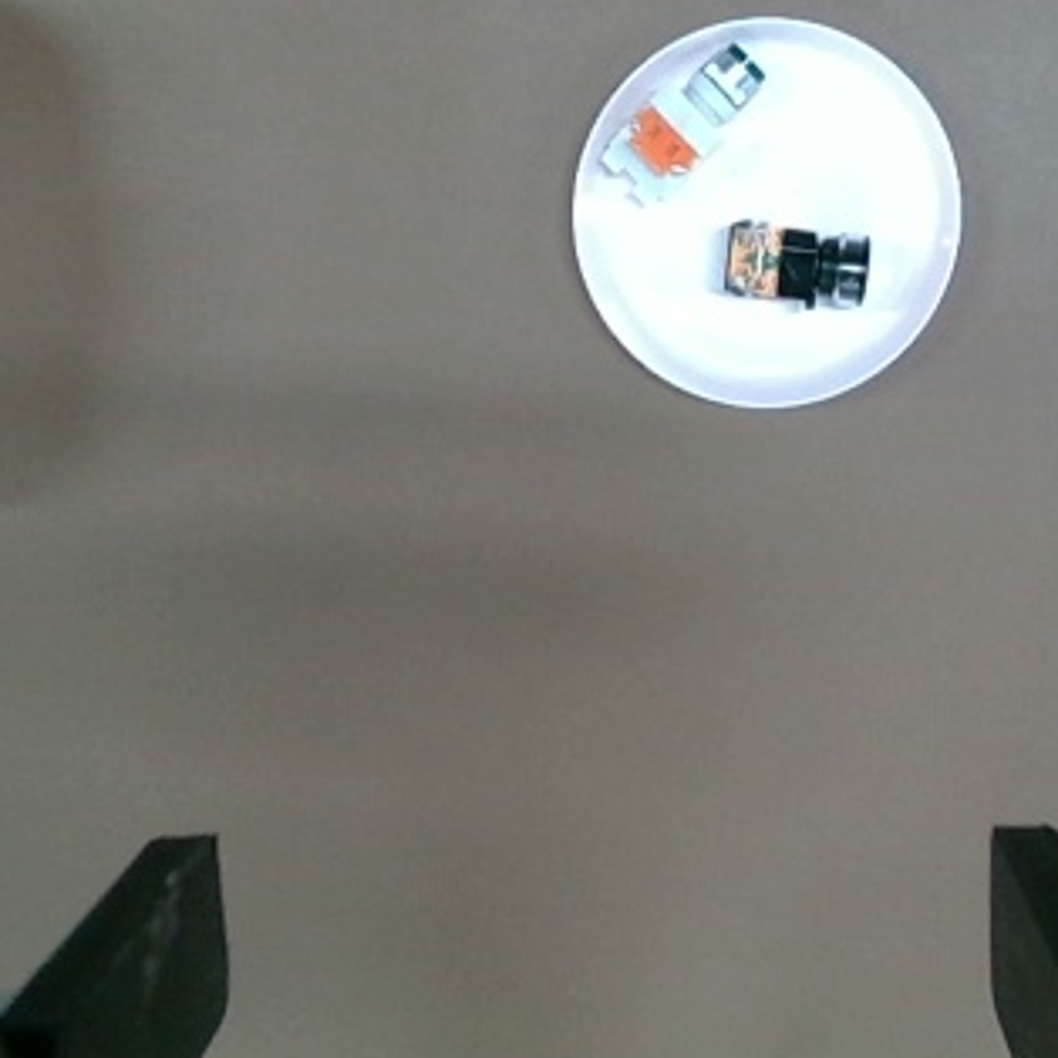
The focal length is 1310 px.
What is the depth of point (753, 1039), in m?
0.688
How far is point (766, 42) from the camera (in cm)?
61.7
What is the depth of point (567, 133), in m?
0.634
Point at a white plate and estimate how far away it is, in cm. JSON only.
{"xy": [837, 153], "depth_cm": 62.8}
